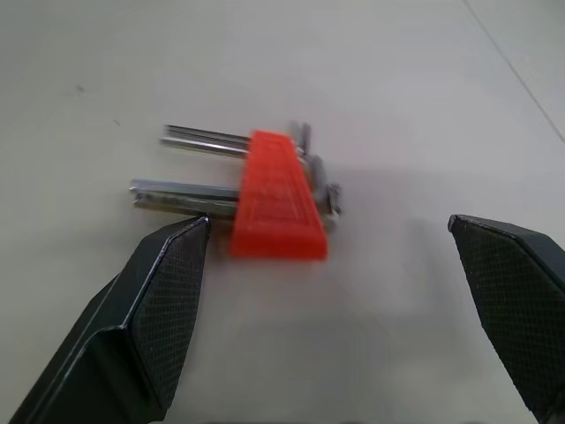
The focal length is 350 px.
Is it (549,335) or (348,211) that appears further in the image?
(348,211)

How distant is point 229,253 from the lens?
10.5 cm

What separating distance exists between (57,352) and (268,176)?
68mm

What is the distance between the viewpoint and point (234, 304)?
9.8 cm

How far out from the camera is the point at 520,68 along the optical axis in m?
0.19

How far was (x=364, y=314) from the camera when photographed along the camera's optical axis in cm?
10.0

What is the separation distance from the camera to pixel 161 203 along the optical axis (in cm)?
10.2

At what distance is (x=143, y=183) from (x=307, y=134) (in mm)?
60

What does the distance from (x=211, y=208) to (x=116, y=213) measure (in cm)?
3.0

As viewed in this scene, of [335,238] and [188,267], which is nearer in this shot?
[188,267]

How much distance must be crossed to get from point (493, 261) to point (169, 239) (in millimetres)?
73

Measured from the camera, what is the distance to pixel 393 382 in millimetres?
88

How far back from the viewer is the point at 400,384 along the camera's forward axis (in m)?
0.09

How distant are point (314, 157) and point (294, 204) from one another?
1.12 inches

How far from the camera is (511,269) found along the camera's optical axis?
0.07m

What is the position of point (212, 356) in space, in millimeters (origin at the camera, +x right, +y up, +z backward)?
(-17, -37, -88)

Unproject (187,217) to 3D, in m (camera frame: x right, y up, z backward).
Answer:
(-0.027, -0.002, -0.104)

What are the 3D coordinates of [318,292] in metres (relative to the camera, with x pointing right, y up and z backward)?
(0.012, -0.024, -0.103)

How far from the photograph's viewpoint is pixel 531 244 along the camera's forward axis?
70 millimetres

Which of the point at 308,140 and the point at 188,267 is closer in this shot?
the point at 188,267

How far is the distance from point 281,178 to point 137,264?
51 millimetres
